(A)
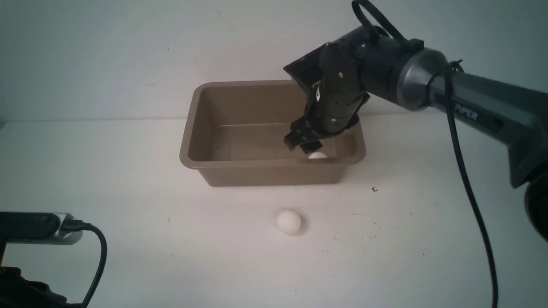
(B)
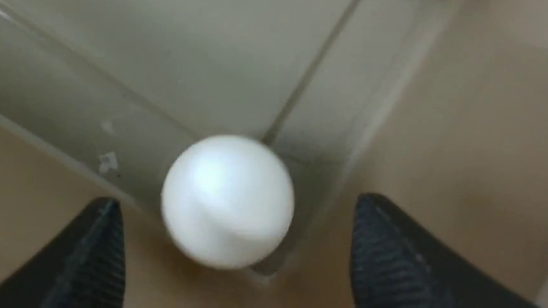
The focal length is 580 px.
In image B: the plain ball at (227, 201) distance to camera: 170 millimetres
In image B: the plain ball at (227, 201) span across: 41 millimetres
